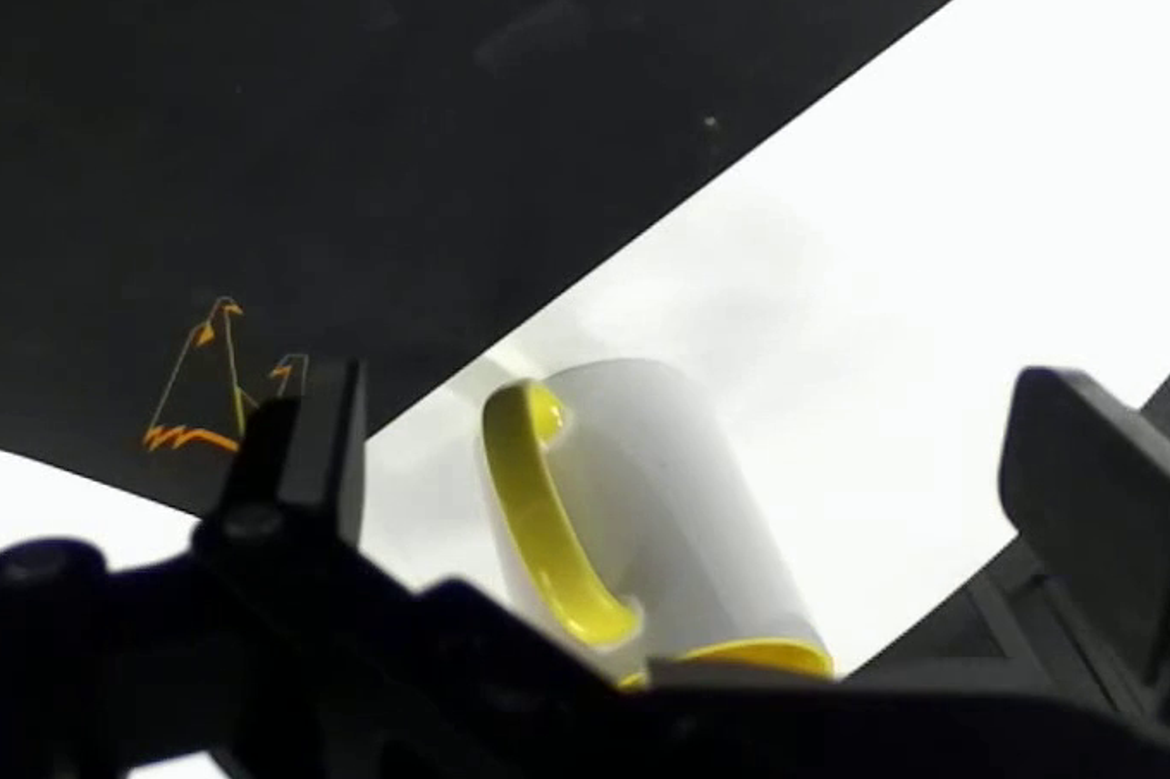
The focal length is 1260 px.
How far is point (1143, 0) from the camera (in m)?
0.314
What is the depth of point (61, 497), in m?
0.361
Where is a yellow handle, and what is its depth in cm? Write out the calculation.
Location: (523, 415)
Opposite edges: (505, 386), (600, 647)
Size in the image = sqrt((600 - 505)**2 + (647 - 386)**2) = 278 px
Real size ~ 7.0 cm
Distance = focal length * real size / size in the image = 1260 * 7.0 / 278 = 31.7 cm
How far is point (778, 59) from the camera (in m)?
0.300
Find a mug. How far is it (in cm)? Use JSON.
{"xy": [646, 570], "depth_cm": 31.6}
